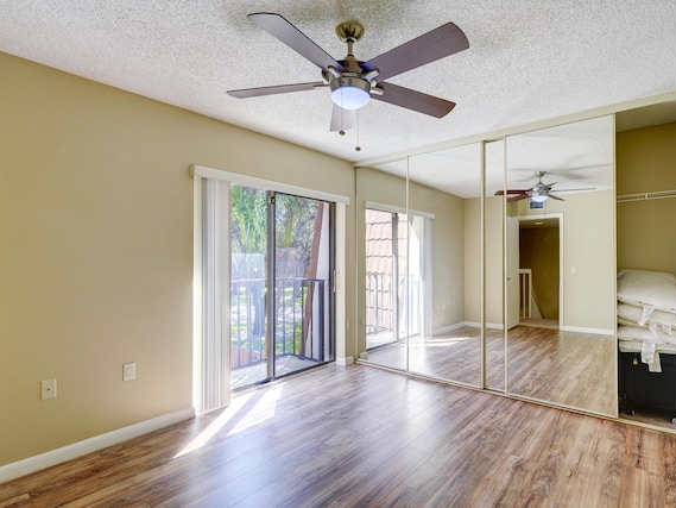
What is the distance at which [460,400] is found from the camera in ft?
10.8

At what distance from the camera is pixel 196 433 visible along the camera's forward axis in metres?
2.71

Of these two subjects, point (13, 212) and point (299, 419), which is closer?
point (13, 212)

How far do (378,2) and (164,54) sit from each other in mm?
1295

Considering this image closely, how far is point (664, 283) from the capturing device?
9.35 ft

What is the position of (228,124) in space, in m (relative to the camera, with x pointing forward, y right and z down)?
(3.30, -0.98, -1.16)

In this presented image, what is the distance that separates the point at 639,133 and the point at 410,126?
1.95m

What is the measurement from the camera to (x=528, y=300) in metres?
3.41

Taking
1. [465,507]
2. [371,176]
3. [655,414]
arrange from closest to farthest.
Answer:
[465,507], [655,414], [371,176]

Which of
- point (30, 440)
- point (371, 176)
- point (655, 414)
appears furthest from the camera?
point (371, 176)

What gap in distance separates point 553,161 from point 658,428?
2.27 m

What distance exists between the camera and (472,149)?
143 inches

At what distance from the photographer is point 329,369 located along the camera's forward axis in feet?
13.9

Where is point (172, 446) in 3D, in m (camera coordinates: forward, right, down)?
(2.52, -1.13, 1.32)

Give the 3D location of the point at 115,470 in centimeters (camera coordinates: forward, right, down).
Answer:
(224, -135, 131)

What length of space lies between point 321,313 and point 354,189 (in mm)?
1590

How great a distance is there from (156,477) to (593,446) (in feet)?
9.23

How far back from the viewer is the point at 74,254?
7.96 feet

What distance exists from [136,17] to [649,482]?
3739 mm

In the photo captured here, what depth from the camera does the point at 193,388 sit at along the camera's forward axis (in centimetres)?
304

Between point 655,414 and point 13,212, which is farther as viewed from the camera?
point 655,414

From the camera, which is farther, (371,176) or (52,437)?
(371,176)

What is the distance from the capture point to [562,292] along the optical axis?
10.6ft
